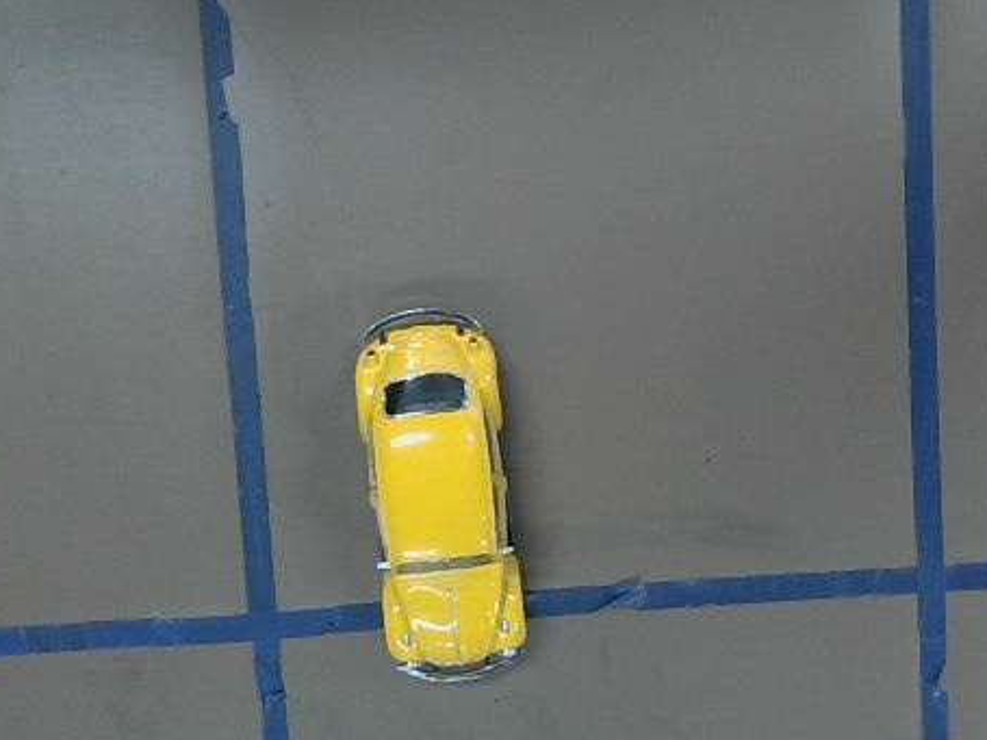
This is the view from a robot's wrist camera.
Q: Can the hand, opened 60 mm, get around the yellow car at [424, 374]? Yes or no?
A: yes
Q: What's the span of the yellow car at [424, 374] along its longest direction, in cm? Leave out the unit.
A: 13.1
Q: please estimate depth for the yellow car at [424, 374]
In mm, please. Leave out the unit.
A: 323
